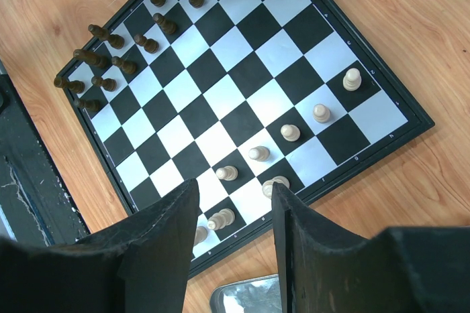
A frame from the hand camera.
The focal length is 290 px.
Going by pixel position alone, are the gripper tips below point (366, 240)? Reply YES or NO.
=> NO.
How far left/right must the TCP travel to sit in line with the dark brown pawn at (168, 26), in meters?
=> Left 0.081 m.
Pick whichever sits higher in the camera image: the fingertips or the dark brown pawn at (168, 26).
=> The dark brown pawn at (168, 26).
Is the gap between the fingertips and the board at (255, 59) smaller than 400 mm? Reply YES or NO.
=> YES.
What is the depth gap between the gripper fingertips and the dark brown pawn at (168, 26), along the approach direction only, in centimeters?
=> 23.0 cm.
